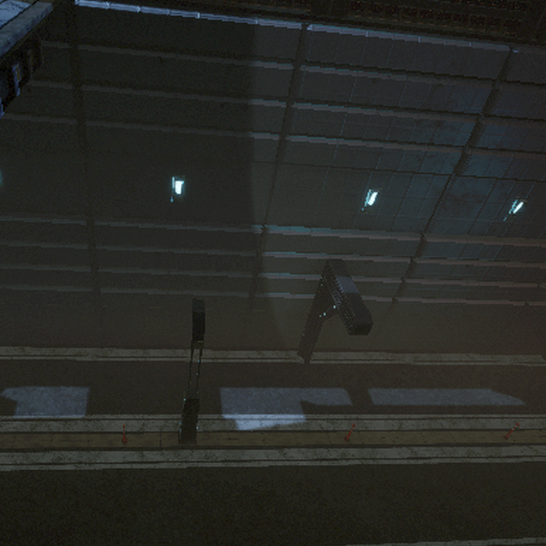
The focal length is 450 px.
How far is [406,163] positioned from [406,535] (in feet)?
39.2

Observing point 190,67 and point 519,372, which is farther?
point 519,372

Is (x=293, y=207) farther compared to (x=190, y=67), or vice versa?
(x=293, y=207)

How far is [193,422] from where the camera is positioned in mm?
14450

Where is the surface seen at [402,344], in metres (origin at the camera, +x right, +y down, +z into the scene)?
(5.79, 3.41, 21.45)

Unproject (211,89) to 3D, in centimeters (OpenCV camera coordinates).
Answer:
(-183, -502, 1347)

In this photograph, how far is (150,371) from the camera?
17.6 m

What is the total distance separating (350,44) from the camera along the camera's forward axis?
13.6m

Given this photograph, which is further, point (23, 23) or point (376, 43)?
point (376, 43)

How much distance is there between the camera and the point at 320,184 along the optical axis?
1605 centimetres

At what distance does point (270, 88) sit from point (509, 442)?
51.4 ft

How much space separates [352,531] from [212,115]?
13.4 metres

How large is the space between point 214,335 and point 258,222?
5.52 meters

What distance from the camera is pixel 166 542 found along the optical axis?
39.9ft

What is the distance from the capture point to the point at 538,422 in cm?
1953

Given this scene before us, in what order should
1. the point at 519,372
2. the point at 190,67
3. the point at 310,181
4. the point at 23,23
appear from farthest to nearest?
the point at 519,372
the point at 310,181
the point at 190,67
the point at 23,23

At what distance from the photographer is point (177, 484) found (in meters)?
13.8

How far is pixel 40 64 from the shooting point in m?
11.4

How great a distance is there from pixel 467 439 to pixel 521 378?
17.8 ft

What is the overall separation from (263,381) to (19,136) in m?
12.2

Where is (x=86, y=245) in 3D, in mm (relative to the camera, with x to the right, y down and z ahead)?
(-6536, -933, 15385)

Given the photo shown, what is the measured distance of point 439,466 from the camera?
16.6 meters

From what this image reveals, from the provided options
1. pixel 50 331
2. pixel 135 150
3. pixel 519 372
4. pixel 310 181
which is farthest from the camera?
pixel 519 372
